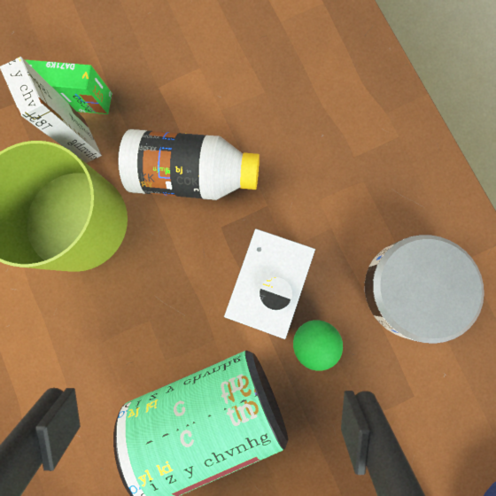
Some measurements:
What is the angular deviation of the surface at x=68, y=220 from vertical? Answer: 90 degrees
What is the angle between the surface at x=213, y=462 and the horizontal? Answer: 28 degrees
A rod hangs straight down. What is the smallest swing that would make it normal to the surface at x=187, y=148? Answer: 12 degrees
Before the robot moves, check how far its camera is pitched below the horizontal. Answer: 82 degrees
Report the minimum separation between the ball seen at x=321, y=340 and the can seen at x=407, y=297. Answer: 35 mm
